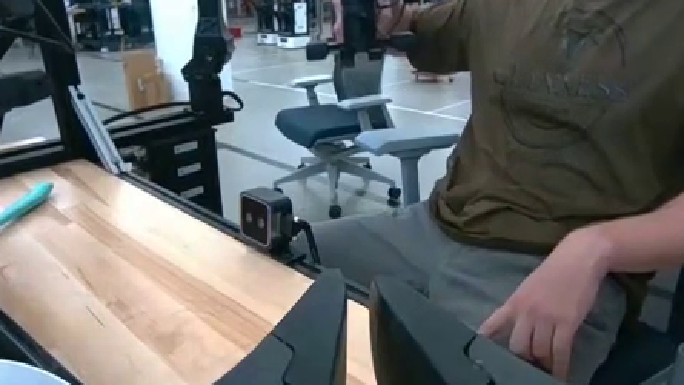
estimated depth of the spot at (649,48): 21.2 in
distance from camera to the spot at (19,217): 21.5 in
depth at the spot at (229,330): 14.8 in
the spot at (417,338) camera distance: 2.9 in
